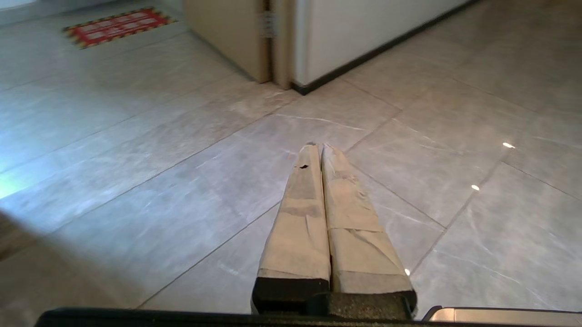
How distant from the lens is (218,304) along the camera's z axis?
2.379 ft

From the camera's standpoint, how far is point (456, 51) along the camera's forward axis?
5.487 feet

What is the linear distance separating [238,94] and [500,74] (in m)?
1.325

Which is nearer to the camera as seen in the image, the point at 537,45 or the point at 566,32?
the point at 537,45

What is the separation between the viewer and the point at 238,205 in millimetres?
929

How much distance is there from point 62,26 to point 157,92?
1.146m

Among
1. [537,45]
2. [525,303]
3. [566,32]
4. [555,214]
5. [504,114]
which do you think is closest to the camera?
[525,303]

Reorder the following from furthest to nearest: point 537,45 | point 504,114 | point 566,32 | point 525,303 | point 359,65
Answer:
point 566,32, point 537,45, point 359,65, point 504,114, point 525,303

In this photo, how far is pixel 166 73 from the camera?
4.916 ft

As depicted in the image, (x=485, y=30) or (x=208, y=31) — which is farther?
(x=485, y=30)

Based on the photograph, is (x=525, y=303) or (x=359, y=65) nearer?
(x=525, y=303)

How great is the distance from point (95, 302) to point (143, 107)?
0.847 metres

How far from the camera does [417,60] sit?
62.86 inches

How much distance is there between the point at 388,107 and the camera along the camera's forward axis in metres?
1.294

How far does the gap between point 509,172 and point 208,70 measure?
4.557 ft

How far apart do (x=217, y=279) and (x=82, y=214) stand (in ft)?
1.619

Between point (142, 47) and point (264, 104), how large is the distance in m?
0.938

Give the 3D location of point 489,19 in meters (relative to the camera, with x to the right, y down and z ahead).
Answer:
(1.366, -1.019, 1.999)

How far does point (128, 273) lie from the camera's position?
78.0cm

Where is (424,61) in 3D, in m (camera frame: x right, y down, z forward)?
(0.734, -0.585, 1.596)

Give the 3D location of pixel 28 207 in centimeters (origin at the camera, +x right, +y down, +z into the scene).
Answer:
(-81.7, 12.3, 92.0)

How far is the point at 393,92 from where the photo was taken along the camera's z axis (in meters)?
1.374

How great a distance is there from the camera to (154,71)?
1.514 m
